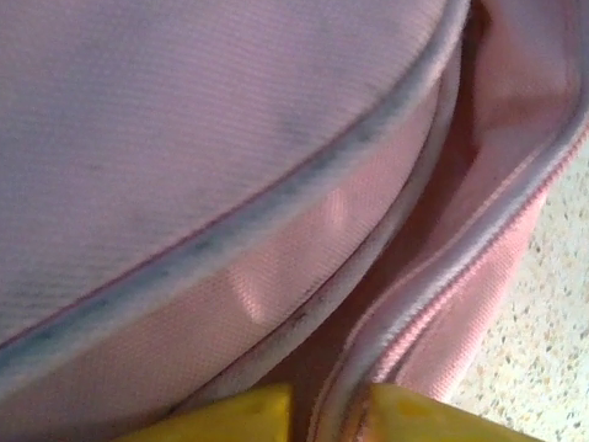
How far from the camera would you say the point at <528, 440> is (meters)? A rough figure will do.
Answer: Around 0.07 m.
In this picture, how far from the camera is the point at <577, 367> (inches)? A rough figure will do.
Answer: Around 8 in.
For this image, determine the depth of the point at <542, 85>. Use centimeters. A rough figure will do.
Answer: Around 10 cm.
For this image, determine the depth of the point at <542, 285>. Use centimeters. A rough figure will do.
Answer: Around 19 cm.
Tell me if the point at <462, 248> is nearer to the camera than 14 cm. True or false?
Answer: True.
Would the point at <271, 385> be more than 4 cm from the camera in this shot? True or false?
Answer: True.
